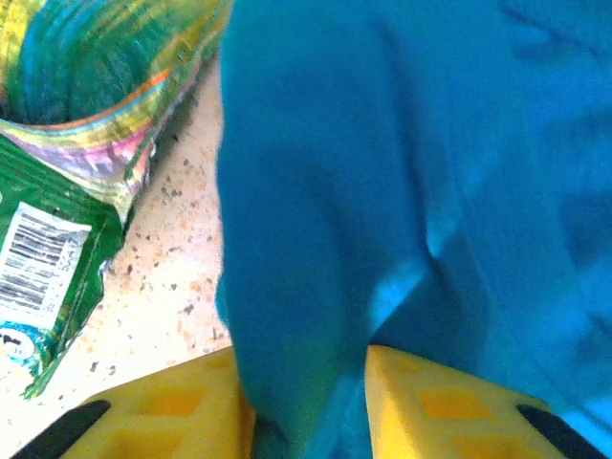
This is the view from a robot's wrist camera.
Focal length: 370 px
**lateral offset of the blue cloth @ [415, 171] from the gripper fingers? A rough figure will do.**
28mm to the right

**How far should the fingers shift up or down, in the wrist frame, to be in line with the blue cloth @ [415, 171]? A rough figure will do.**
41mm up

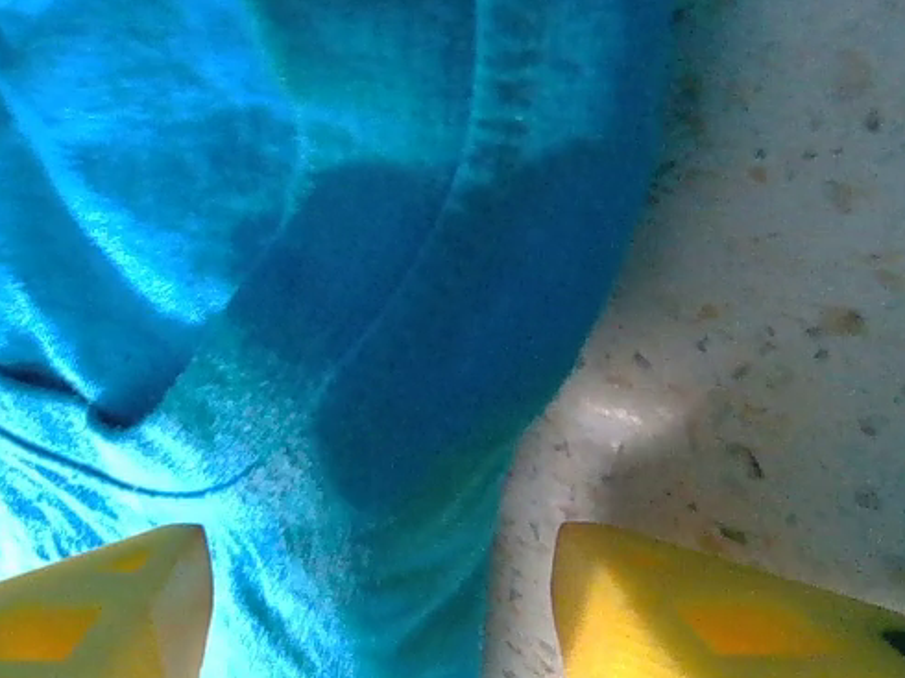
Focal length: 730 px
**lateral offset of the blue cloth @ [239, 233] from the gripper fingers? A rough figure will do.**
18mm to the left

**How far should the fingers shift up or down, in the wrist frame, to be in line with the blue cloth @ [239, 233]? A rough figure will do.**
38mm up

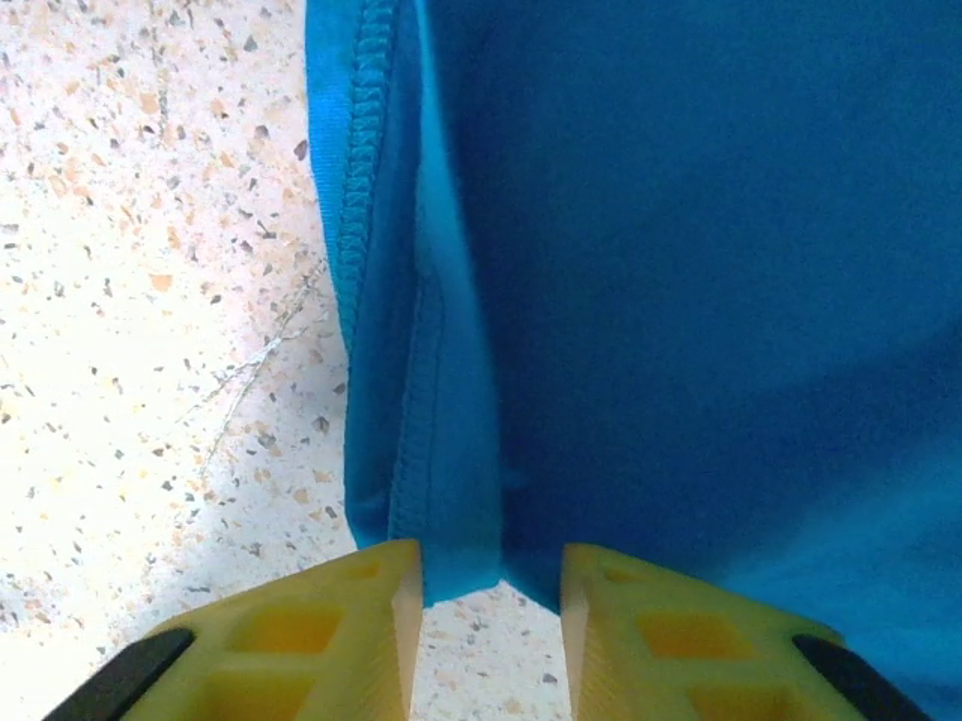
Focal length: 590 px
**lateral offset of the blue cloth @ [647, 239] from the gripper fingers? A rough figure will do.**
25mm to the right

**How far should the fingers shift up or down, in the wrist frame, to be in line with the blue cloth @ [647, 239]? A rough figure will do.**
47mm up

